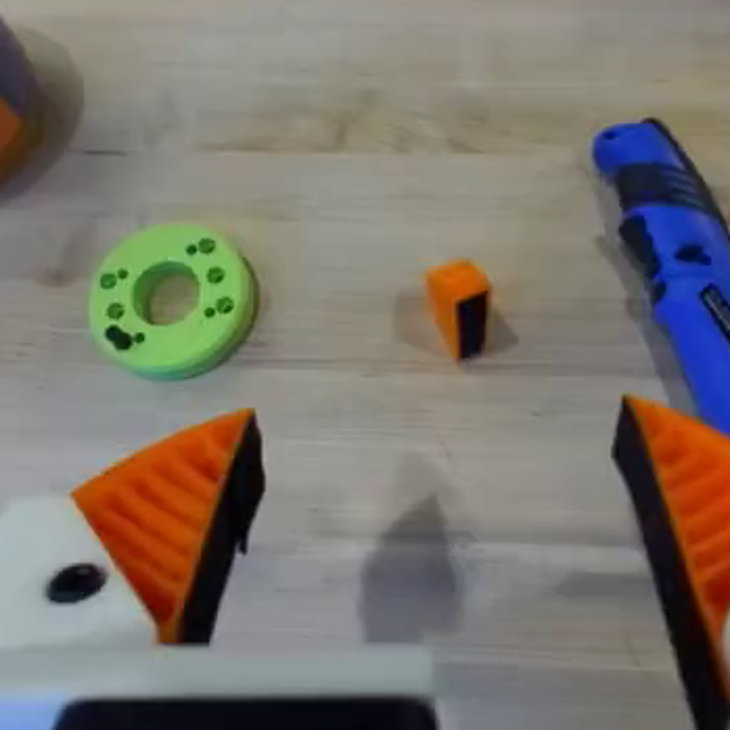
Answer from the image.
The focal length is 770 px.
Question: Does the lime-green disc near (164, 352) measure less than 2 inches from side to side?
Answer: No.

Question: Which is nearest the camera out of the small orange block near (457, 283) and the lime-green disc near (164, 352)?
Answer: small orange block

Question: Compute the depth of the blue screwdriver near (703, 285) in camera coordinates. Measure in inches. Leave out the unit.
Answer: 15.1

